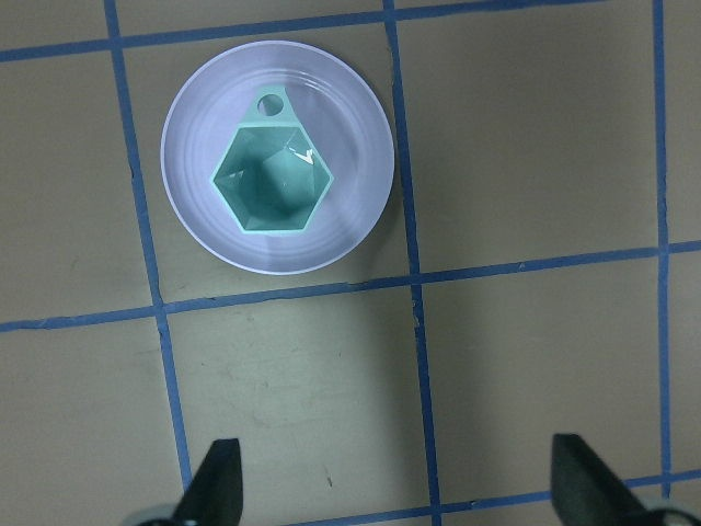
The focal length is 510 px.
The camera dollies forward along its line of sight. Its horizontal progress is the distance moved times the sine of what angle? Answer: 8 deg
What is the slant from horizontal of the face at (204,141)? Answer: 15 deg
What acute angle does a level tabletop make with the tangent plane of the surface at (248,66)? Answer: 33 deg
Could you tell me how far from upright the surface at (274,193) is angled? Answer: 87 deg
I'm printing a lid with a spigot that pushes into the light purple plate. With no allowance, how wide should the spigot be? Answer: 19.0 cm
